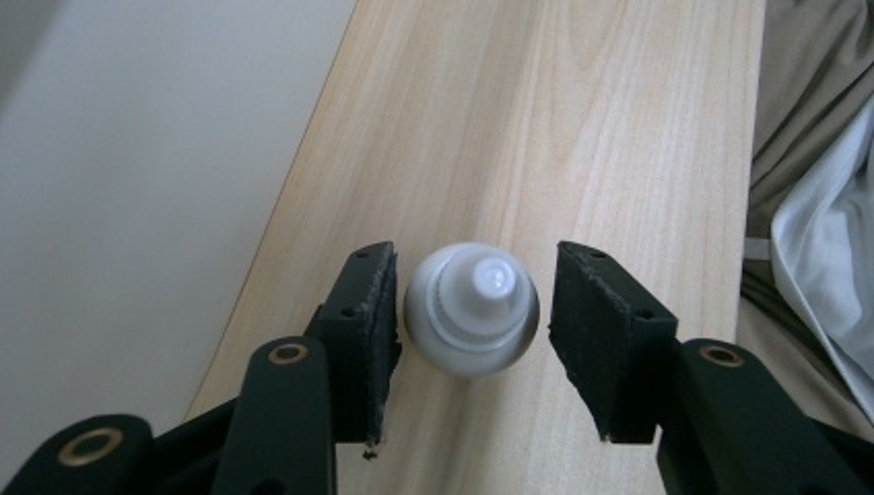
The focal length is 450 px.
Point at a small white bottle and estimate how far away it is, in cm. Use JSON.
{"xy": [471, 306], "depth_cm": 8.9}
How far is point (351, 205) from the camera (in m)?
0.157
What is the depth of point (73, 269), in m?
0.074
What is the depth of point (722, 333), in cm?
14.9
